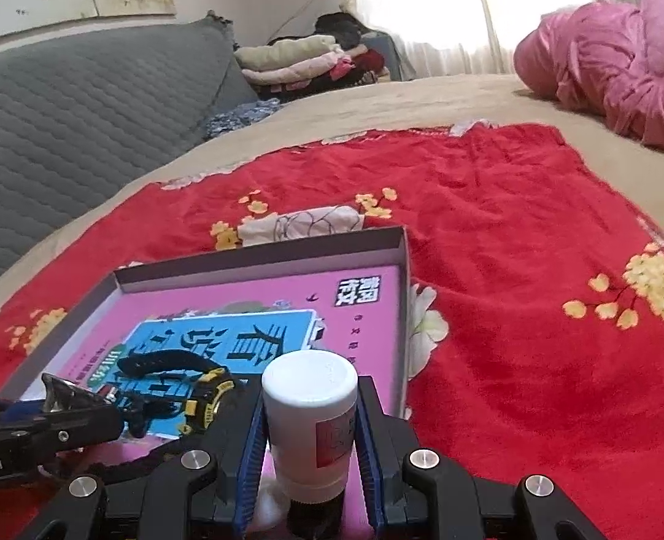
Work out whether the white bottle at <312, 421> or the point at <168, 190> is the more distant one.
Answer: the point at <168, 190>
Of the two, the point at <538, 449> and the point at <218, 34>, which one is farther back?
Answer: the point at <218, 34>
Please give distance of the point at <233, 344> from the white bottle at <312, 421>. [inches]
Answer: 6.6 inches
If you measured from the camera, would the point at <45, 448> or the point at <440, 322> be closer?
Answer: the point at <45, 448>
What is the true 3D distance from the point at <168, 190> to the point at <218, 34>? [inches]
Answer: 55.5 inches
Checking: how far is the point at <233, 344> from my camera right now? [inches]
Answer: 9.9 inches
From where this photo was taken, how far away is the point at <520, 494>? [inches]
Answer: 2.5 inches
